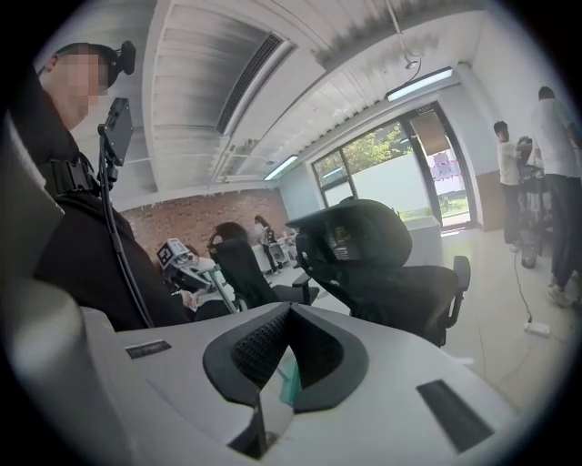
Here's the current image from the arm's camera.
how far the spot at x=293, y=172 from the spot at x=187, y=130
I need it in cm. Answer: Best guess: 443.4 cm.
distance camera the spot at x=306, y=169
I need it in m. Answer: Approximately 5.311 m.
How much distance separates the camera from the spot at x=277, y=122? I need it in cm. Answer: Around 249.7 cm.
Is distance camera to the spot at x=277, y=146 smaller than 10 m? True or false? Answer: true
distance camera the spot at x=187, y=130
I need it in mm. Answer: Somewhere near 2091 mm.
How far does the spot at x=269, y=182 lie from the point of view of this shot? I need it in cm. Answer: I'd say 634.7 cm.
